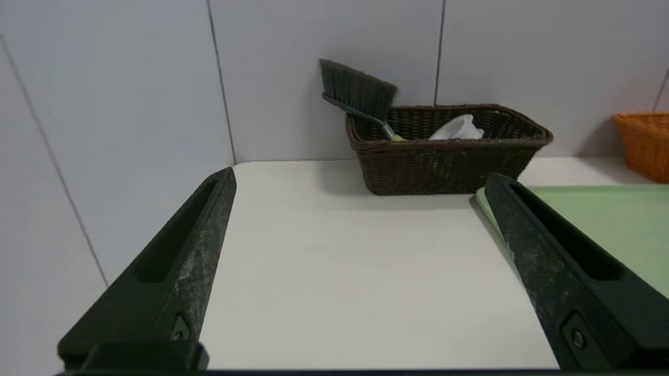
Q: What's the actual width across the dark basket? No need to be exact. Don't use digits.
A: Twenty-six centimetres
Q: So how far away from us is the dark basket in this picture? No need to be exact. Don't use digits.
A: Fifty centimetres
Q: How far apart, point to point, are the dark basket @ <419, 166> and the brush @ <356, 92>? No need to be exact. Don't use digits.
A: Seventeen centimetres
